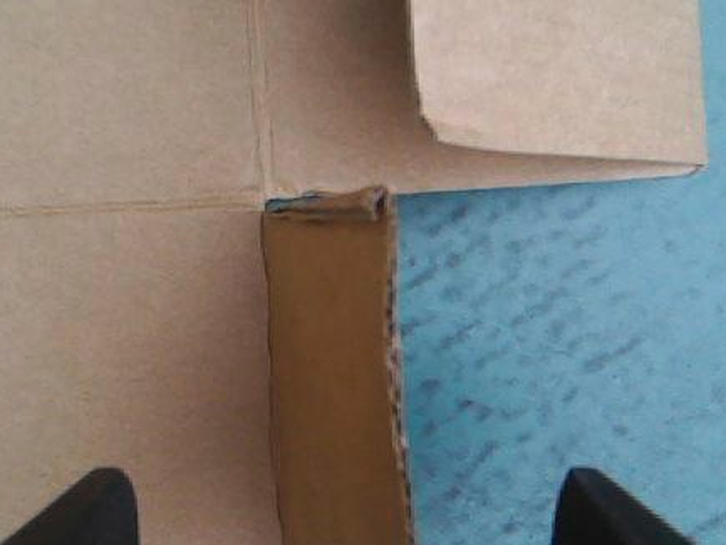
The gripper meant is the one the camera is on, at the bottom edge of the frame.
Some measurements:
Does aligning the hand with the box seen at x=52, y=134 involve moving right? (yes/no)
no
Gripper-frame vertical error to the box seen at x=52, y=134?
In the gripper's own frame, the vertical correction needed to align with the box seen at x=52, y=134 is 0.04 metres up.
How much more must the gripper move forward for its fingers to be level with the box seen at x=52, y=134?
The remaining forward travel before the fingers are even with the box seen at x=52, y=134 is 0.09 metres.
